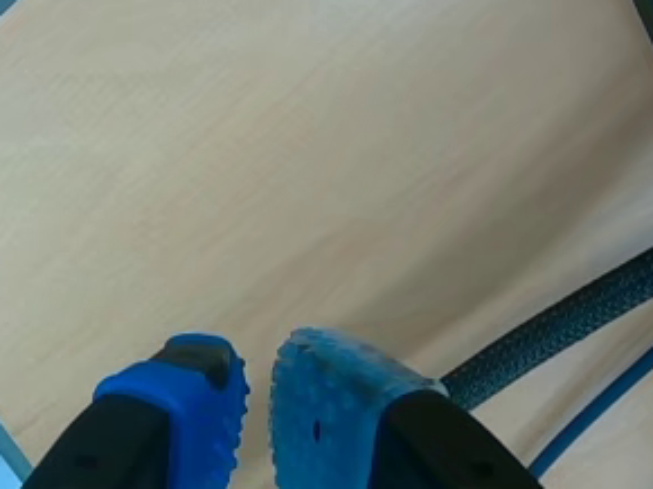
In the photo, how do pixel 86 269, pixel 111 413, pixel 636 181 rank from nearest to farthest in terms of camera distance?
pixel 111 413, pixel 86 269, pixel 636 181

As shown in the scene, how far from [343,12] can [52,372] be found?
0.465ft

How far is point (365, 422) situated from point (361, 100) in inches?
7.22

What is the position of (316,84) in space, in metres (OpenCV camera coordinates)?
(-0.004, -0.047, 0.272)

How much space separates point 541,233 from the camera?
0.292 meters

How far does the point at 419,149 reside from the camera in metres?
0.281

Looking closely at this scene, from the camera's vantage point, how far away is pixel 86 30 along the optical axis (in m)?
0.258

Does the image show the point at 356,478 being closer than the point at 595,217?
Yes

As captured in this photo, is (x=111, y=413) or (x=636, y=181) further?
(x=636, y=181)

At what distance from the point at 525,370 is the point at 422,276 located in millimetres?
43

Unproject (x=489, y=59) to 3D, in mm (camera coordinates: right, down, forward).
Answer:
(47, -54, 279)

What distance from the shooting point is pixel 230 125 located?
0.886ft

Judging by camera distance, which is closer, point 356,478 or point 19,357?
point 356,478

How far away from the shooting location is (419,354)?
11.54 inches

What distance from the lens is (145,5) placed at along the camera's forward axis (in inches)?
10.22

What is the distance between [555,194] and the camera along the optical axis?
0.951 feet

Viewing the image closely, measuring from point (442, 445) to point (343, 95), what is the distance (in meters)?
0.190

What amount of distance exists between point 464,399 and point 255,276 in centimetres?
7.3

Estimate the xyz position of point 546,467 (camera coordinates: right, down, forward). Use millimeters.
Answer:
(71, 74, 299)

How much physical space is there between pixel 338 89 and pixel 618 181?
0.091 metres

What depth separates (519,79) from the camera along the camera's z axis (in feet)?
0.923

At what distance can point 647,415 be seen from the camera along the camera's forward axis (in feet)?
1.008

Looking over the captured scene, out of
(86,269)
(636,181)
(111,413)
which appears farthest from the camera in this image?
(636,181)
